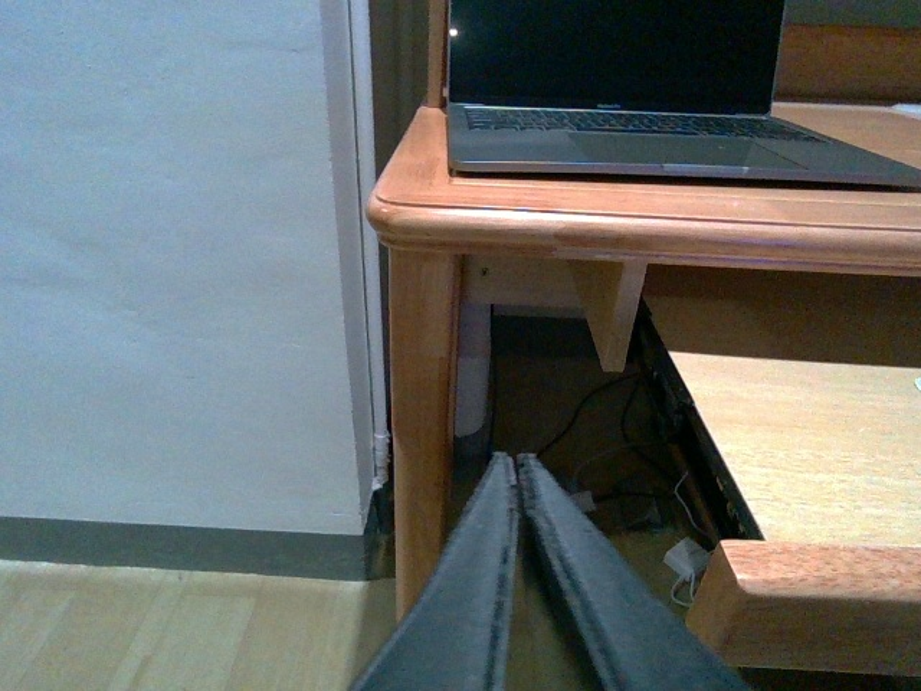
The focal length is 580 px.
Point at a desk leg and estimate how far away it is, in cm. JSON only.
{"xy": [423, 277], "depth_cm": 32.4}
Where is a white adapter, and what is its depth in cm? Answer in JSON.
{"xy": [682, 560], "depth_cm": 101.9}
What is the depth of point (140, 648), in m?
0.834
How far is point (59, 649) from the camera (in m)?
0.832
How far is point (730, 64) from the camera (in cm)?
51.8
